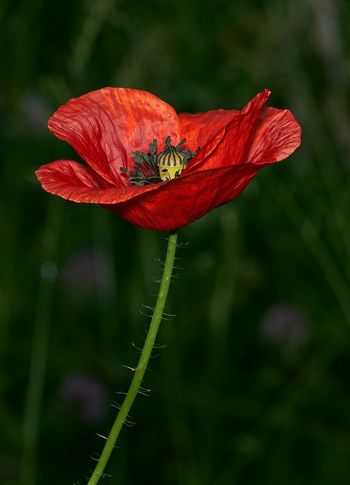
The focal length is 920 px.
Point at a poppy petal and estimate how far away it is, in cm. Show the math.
Pixel: (186, 197)
Edge pixels: (125, 218), (275, 160)
Size in the image = √((275 − 125)² + (218 − 160)²) = 161 px
Physical size ≈ 3.8 cm
Distance from the camera = focal length × physical size ÷ size in the image = 920 × 3.8 ÷ 161 = 21.7 cm
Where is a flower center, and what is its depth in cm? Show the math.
Pixel: (159, 163)
Edge pixels: (129, 176), (200, 147)
Size in the image = √((200 − 129)² + (176 − 147)²) = 77 px
Physical size ≈ 2.0 cm
Distance from the camera = focal length × physical size ÷ size in the image = 920 × 2.0 ÷ 77 = 23.9 cm
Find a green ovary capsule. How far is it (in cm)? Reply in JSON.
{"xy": [171, 162], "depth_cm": 23.4}
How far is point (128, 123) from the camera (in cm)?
25.5
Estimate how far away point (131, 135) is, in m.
0.257
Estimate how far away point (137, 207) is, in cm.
21.7
